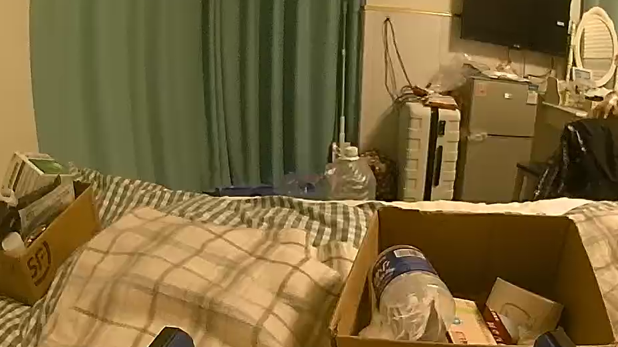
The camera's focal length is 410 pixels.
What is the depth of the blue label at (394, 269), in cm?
38.2
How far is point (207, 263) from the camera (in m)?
0.411
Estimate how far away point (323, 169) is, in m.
2.516
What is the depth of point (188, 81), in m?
1.933
